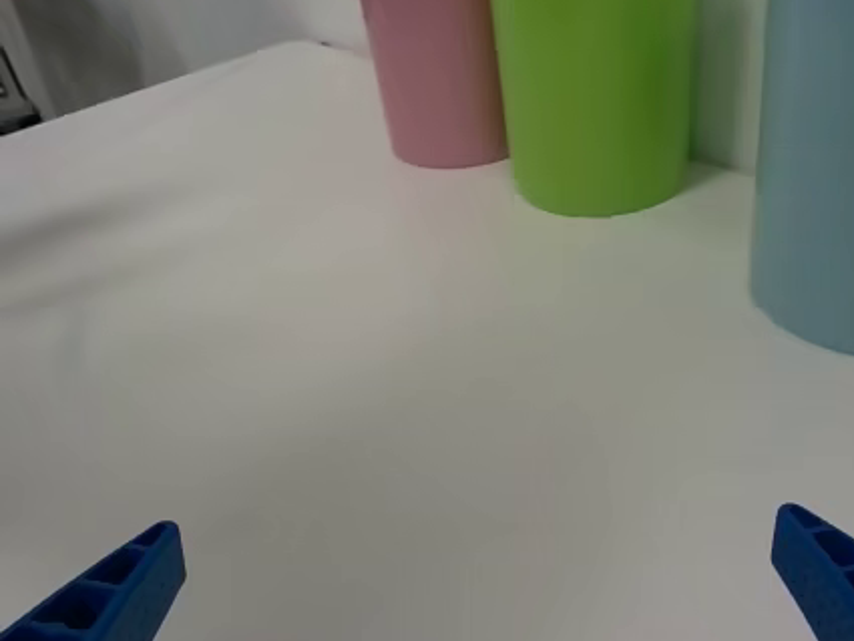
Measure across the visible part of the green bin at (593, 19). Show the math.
Actual size ≈ 14.6 cm
Edges: (498, 61), (693, 35)
Size in the image = √((693 − 498)² + (61 − 35)²) = 197 px
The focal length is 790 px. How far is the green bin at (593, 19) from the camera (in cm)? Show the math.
Depth = focal length × actual size ÷ size in the image = 790 × 14.6 ÷ 197 = 58.5 cm
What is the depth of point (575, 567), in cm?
36.4
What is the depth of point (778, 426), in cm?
41.9
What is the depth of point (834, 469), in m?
0.39
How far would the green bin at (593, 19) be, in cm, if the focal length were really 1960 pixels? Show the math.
Depth = focal length × actual size ÷ size in the image = 1960 × 14.6 ÷ 197 = 145.3 cm
